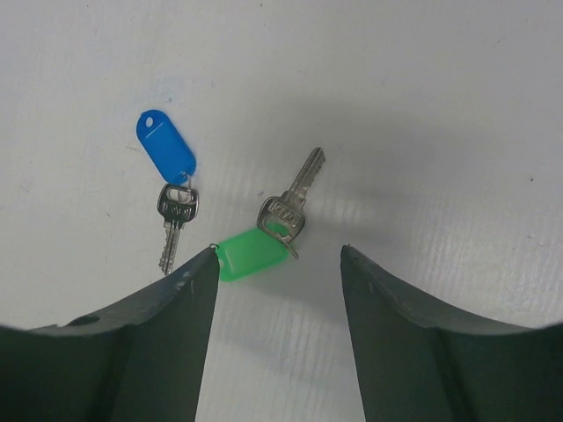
How far does the camera sit from point (189, 16) (cm)? Number only. 19.4
For point (60, 234) and point (241, 398), which is farther from the camera? point (60, 234)
What is the Euclidean distance between point (228, 137) and point (396, 66) (cm)? Number only. 9.3
What's the camera's distance to point (228, 137) (cm)? Number only. 18.9
How far is point (226, 293) from where the picture was taken (cm)? Number only. 19.1
Can you tell how far point (396, 66) is from the camera (cm)? Number only. 16.7
What's the depth of point (375, 258) in this frame (cm)? Number only. 17.1
